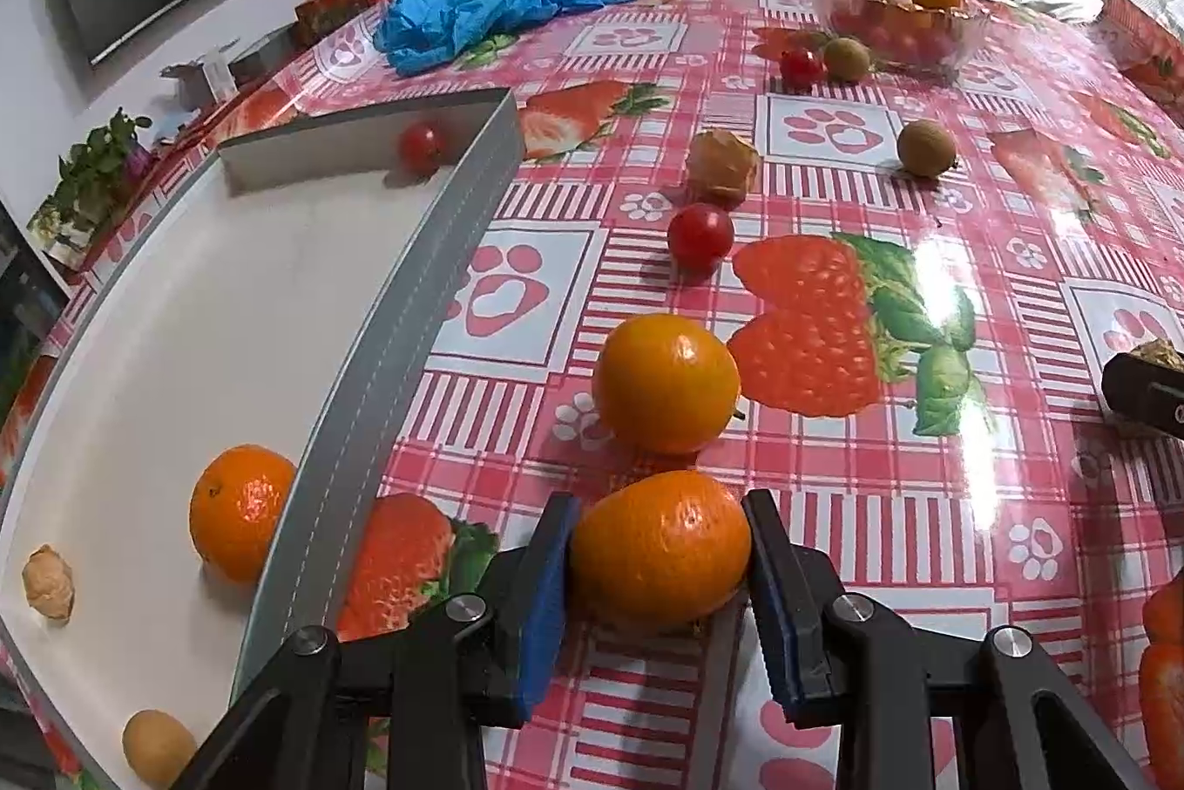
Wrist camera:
Input: Tell me which of the kiwi near (842, 57) and the tangerine near (659, 553) is more distant from the lens.
Output: The kiwi
Input: How much is the width of the cherry tomato near (702, 229)? A rough figure will do.
Output: 2 cm
Input: Let me check the distance from the kiwi near (842, 57) to the tangerine near (659, 553). A rough figure will do.
Output: 28 cm
